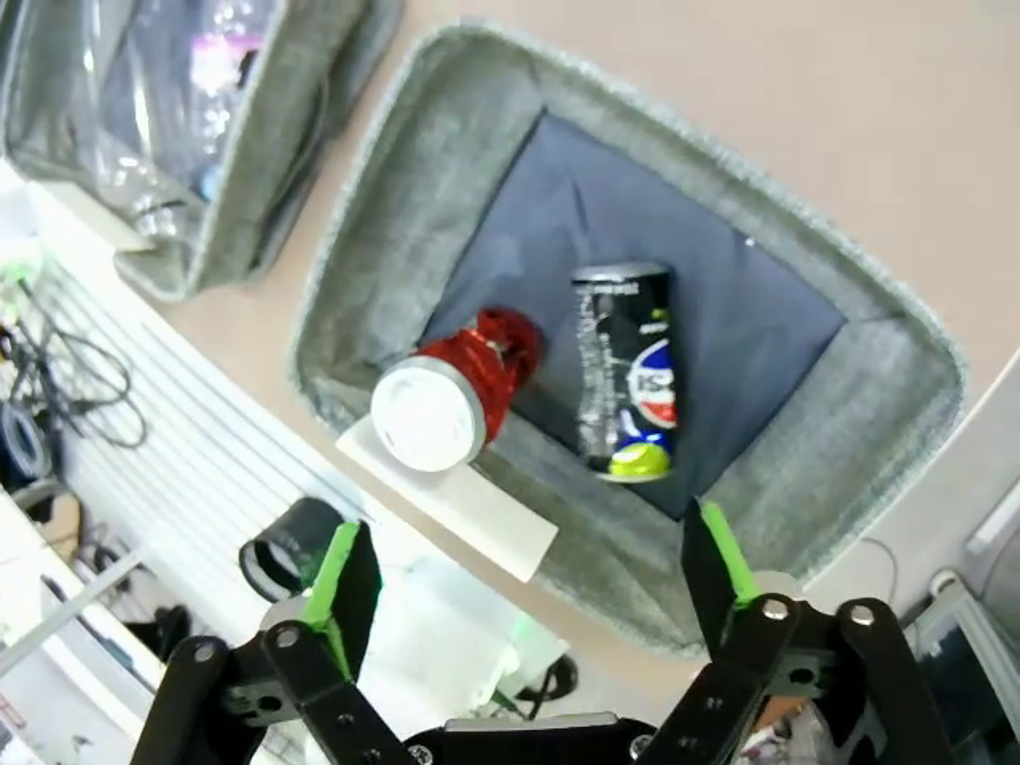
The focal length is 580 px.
Along whichever side is longest, how long is the black can near (623,368) (centimeters)? A rough figure will do.
Answer: Roughly 11 cm.
How wide is the black can near (623,368), for grasping purposes (centimeters)? A rough figure will do.
Answer: It's about 5 cm across.
Where along the depth axis is the black can near (623,368), counting from the camera (centimeters)? A rough figure will do.
Answer: Close to 29 cm.
Next, the distance between the red can near (445,399) and the basket near (893,335). [centimeters] A rough figure will do.
Answer: My estimate is 23 cm.
